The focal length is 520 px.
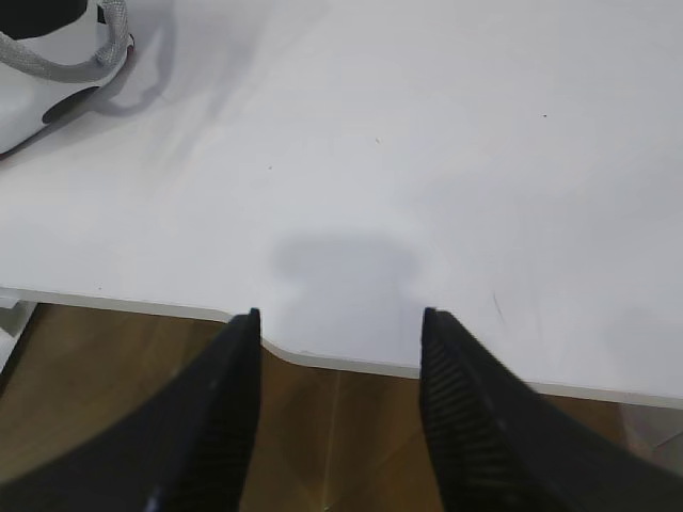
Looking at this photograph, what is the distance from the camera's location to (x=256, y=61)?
505mm

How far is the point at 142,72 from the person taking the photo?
19.41 inches

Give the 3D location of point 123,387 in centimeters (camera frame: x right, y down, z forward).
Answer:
(-49.5, 34.1, 118.5)

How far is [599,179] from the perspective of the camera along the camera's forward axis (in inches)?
16.64

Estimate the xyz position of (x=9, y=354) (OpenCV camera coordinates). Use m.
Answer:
(-0.766, 0.271, 1.208)

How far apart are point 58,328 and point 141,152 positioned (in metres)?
1.034

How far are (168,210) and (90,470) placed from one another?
13.91 inches

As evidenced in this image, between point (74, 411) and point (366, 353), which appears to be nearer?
point (366, 353)

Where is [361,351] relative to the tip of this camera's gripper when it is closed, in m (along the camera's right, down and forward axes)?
(0.012, 0.048, 0.212)

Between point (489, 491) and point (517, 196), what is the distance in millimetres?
361

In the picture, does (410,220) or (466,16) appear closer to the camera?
(410,220)

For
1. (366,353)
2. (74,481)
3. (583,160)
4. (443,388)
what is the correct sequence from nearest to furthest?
(74,481), (443,388), (366,353), (583,160)

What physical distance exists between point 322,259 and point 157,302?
0.378 ft

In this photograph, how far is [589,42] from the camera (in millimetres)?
532

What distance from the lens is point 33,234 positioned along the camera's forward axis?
15.10 inches

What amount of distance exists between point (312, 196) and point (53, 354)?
1.092 m

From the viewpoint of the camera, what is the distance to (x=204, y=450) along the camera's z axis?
0.075 m

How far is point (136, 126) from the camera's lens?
450mm

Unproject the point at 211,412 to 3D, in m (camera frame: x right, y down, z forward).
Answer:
(-0.020, 0.027, 0.080)

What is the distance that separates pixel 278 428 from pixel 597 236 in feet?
3.104

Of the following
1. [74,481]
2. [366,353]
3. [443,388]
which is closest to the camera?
[74,481]

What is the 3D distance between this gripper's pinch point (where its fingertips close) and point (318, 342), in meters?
0.220

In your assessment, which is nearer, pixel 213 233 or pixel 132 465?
pixel 132 465

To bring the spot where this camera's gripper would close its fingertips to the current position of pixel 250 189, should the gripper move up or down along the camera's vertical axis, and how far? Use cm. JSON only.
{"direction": "up", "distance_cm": 6.2}

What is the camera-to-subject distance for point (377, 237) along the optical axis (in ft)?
1.267

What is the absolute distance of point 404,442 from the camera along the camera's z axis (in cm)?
116.9

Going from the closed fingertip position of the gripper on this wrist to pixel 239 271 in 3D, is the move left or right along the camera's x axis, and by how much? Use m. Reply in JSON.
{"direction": "left", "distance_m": 0.072}
